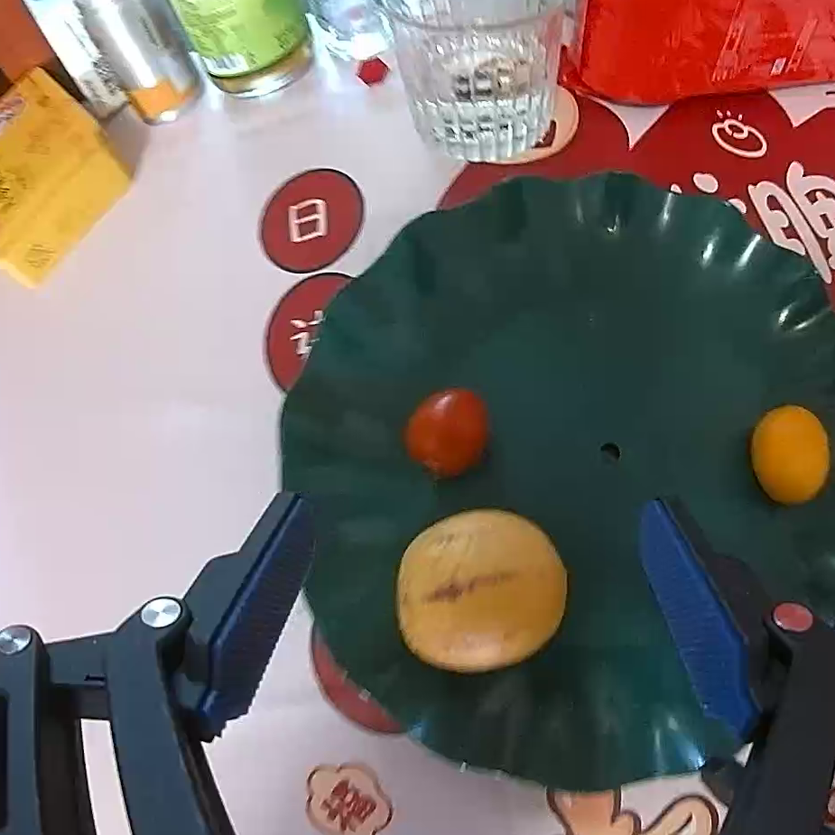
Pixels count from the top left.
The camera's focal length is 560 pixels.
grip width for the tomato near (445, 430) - 3.0cm
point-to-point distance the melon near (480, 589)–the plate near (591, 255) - 14.2cm
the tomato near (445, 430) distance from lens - 19.0cm
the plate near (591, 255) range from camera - 22.4cm
